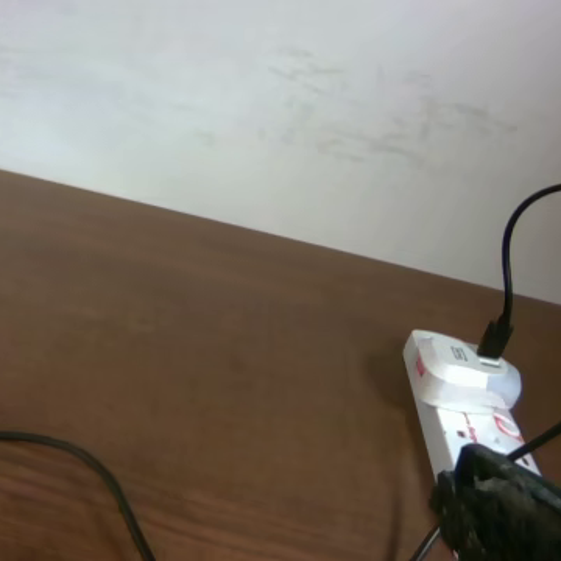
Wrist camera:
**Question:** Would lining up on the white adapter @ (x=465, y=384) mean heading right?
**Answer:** yes

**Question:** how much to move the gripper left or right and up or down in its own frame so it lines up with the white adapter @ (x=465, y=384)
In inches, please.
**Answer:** right: 6.8 in, then down: 5.6 in

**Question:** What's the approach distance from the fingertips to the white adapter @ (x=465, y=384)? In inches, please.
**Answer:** 8.6 in

